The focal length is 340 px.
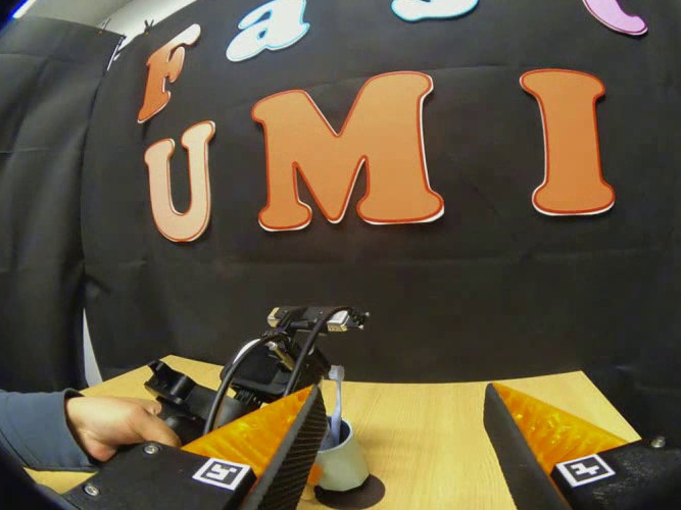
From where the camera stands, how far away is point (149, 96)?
0.79m

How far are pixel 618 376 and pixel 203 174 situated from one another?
1053 mm

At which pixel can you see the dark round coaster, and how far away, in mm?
(353,493), 329 mm

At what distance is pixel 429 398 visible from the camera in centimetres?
55.8

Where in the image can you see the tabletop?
(437,487)

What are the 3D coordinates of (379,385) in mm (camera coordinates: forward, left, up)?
(658, -75, -323)

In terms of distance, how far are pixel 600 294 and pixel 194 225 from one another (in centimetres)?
89.4

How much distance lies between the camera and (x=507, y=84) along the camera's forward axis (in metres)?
0.43

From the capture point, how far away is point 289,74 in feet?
1.95

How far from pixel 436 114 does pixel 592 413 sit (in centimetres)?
64.1

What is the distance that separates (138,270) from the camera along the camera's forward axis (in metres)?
0.89

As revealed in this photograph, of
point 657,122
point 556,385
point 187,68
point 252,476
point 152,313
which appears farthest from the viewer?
point 152,313

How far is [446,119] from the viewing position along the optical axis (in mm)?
484

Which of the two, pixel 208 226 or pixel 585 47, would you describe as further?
pixel 208 226

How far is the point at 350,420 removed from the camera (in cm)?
53.4

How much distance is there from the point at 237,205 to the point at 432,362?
0.55 meters

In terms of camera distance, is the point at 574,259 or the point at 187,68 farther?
the point at 187,68

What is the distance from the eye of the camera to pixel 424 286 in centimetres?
56.4

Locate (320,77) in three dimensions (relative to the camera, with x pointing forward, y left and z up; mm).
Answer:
(567, 58, 403)
